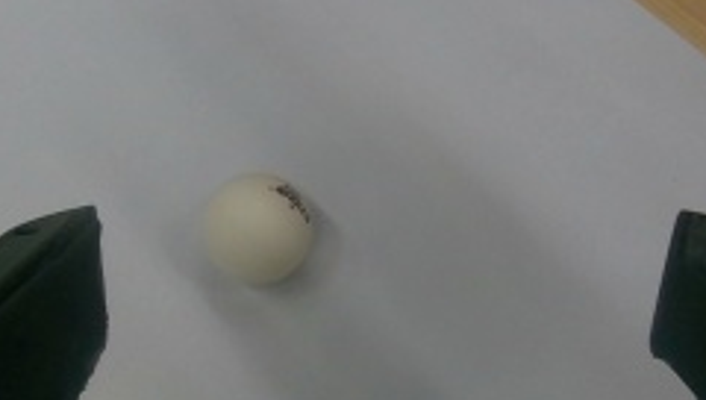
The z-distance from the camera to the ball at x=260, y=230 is 8.5 in.
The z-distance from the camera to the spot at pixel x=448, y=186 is 10.8 in.
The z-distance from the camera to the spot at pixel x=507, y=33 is 12.2 in.
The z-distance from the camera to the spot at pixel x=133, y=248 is 9.7 in.
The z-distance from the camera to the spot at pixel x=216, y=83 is 10.9 in.
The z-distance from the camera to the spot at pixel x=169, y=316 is 9.4 in.
